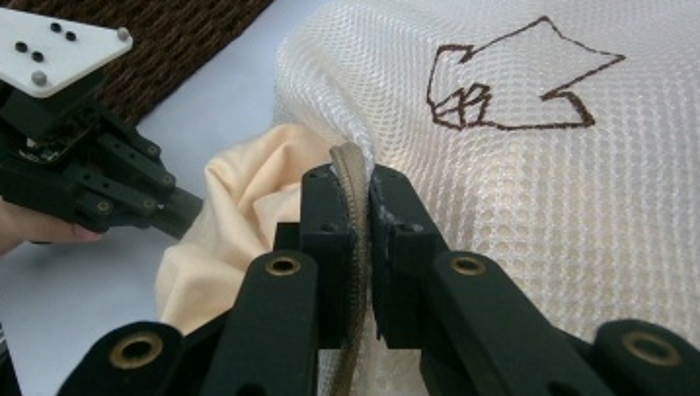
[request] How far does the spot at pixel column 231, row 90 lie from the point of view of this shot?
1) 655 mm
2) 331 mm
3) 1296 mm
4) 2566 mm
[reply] 2
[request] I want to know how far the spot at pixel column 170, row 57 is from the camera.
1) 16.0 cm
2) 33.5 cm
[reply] 2
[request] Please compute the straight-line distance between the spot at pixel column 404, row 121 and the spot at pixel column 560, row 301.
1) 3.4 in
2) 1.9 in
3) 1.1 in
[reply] 1
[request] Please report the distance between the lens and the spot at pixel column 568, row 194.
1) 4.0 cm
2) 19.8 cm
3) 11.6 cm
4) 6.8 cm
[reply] 3
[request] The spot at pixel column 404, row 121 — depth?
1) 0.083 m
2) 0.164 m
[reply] 2
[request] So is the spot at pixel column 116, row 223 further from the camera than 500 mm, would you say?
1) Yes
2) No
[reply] 2
